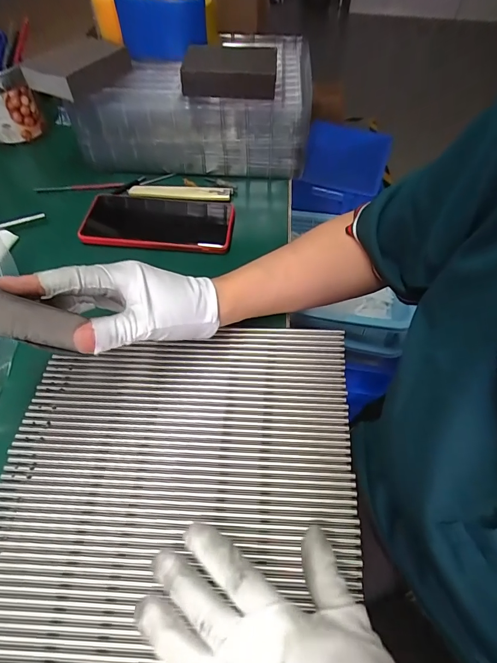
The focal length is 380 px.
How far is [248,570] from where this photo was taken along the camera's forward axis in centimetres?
20.8

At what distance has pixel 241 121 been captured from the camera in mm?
438

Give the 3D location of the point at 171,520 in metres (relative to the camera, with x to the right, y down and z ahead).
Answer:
(-0.066, 0.162, 0.328)

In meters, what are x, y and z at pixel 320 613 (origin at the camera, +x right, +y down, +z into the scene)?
(0.037, 0.145, 0.197)

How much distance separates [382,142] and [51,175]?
3.724ft

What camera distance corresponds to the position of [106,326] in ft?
0.833

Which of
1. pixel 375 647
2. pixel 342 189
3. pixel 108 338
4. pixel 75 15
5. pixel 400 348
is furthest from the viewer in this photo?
pixel 342 189

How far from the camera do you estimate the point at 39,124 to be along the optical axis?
0.514m

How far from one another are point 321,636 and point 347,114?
2.363 m

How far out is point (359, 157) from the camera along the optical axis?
1.313 meters

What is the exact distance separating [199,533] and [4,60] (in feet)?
1.938

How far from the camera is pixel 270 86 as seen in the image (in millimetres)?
407

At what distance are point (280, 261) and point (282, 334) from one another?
0.066 metres

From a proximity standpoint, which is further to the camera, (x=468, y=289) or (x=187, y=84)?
(x=187, y=84)

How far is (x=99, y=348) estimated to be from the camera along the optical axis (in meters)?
0.251

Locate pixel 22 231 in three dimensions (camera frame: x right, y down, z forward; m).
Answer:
(-0.251, -0.111, 0.424)

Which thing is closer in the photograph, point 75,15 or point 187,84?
point 187,84

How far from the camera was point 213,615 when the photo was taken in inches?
7.81

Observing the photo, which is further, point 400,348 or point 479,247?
point 400,348

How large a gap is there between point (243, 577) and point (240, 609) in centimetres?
1.4

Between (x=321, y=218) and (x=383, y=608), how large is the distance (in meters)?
0.743

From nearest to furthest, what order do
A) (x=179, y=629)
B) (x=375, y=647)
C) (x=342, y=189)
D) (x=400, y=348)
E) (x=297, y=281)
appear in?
(x=375, y=647) < (x=179, y=629) < (x=297, y=281) < (x=400, y=348) < (x=342, y=189)

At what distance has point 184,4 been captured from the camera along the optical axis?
0.402 m
